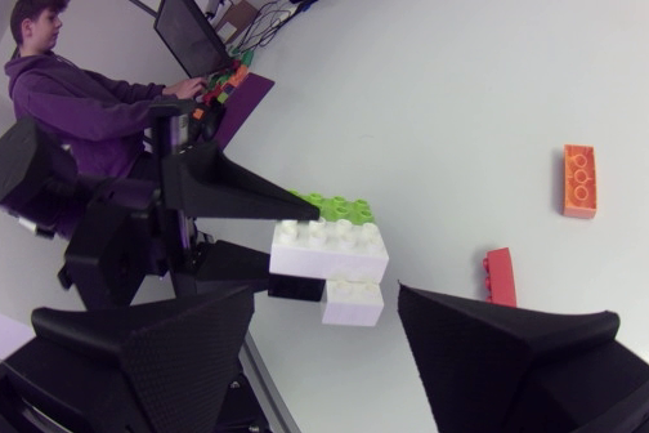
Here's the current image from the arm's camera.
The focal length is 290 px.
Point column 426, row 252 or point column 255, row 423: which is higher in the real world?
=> Point column 255, row 423
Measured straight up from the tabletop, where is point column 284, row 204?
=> 17.3cm
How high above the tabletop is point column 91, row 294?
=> 24.5cm
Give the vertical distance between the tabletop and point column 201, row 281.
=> 17.3cm
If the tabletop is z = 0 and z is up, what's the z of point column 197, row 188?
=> 21.1cm
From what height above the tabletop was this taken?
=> 26.5cm
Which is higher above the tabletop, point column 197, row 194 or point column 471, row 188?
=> Point column 197, row 194
